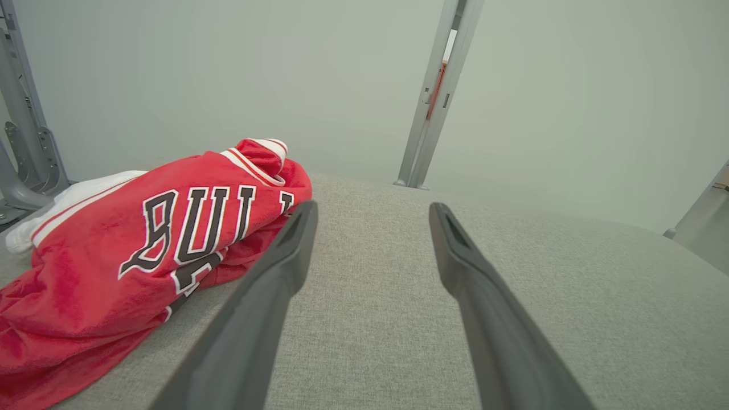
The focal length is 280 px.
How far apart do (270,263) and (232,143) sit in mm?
775

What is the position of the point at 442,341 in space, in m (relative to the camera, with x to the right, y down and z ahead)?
(0.067, 0.124, 0.234)

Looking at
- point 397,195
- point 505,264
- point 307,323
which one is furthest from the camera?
point 397,195

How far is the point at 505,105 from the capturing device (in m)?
0.71

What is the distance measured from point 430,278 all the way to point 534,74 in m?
0.65

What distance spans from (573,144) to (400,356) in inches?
32.64

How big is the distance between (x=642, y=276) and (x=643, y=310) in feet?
0.31

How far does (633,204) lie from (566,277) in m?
0.82

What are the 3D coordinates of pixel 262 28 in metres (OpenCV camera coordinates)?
(-0.233, -0.384, 0.626)

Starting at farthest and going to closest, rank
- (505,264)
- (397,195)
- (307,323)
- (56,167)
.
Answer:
(56,167) → (397,195) → (505,264) → (307,323)

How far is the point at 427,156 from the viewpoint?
780 mm

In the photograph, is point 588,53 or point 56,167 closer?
point 588,53

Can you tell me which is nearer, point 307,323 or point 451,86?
point 307,323

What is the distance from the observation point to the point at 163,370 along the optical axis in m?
0.18

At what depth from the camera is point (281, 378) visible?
191 mm

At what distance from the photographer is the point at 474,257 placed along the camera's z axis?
0.264ft

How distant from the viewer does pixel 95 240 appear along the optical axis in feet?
0.65

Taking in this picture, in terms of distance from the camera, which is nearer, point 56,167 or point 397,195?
point 397,195

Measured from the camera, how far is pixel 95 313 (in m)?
0.16

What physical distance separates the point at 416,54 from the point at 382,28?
0.10 meters

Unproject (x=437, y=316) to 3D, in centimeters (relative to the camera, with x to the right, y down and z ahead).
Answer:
(6.7, 11.1, 25.4)

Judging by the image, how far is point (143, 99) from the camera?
2.284ft

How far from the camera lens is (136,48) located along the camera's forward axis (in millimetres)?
638
